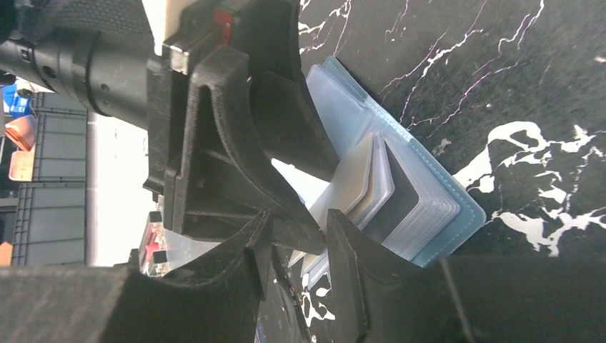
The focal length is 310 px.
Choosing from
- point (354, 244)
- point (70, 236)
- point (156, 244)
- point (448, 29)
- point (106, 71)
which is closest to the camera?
point (354, 244)

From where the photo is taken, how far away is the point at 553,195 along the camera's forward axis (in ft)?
0.396

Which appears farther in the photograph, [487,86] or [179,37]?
[487,86]

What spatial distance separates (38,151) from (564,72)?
278.4cm

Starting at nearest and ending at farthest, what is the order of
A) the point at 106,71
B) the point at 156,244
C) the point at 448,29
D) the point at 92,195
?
1. the point at 106,71
2. the point at 448,29
3. the point at 156,244
4. the point at 92,195

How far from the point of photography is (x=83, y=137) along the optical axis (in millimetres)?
2324

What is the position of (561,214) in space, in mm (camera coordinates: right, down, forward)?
(100, 15, 119)

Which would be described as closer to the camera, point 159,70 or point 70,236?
point 159,70

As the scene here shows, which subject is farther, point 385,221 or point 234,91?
point 385,221

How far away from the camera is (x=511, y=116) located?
5.24 inches

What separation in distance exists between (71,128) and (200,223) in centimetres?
277.3

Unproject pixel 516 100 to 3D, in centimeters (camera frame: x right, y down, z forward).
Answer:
(9.1, -3.2, 13.1)

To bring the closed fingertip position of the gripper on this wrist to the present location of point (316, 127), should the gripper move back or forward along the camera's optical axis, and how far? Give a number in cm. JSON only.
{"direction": "forward", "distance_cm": 4.2}

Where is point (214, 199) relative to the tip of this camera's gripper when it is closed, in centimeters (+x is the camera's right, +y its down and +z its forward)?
(-4.2, -0.7, 0.2)

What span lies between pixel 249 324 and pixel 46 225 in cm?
242.6

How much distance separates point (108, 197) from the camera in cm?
216.8

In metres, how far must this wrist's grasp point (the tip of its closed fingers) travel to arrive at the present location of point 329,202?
0.056

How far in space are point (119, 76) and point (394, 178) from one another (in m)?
0.138

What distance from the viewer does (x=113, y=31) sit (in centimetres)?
12.8

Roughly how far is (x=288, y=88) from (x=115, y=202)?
7.877 feet

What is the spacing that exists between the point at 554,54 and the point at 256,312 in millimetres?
145

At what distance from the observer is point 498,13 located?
0.450 feet

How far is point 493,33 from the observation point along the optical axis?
139 millimetres

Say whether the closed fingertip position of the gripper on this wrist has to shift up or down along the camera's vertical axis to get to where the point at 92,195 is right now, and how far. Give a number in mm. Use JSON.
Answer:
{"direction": "down", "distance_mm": 125}

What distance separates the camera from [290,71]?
0.170 metres

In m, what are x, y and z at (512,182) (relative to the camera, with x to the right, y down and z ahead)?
(0.090, 0.003, 0.133)

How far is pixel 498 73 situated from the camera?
0.137m
